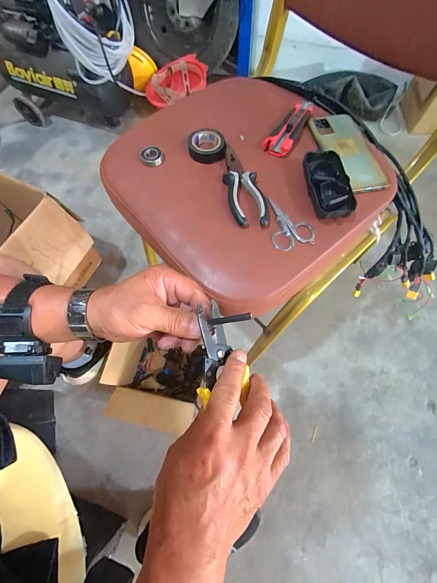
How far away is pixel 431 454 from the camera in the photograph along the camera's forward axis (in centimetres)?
63.3

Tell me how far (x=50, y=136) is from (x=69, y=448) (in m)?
1.135

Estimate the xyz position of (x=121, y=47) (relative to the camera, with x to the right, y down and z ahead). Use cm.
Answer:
(-29.6, -74.0, 81.5)

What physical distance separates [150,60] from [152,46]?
0.159 m

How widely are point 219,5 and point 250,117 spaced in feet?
2.847

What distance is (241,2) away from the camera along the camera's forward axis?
37.28 inches

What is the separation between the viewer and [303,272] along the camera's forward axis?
0.348 meters

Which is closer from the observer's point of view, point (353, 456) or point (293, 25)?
point (353, 456)

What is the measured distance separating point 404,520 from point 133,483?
61.1cm

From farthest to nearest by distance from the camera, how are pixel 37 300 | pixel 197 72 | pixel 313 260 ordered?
pixel 197 72
pixel 313 260
pixel 37 300

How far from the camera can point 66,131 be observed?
1.104 meters

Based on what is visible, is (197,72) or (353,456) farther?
(197,72)

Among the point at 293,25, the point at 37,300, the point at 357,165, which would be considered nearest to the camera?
the point at 37,300

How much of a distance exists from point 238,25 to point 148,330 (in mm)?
1295

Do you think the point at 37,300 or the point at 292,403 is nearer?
the point at 37,300

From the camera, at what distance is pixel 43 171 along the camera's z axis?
1031 mm

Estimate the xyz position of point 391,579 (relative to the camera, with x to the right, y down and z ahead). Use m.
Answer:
(0.356, 0.592, 0.552)

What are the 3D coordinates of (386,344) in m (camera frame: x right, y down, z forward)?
(0.462, 0.146, 0.738)

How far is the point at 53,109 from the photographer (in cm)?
110.1

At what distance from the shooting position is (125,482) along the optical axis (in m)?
0.631

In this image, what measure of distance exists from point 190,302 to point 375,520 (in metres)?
0.699

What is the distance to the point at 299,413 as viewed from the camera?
68.0 cm

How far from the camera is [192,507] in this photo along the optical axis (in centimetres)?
18.6
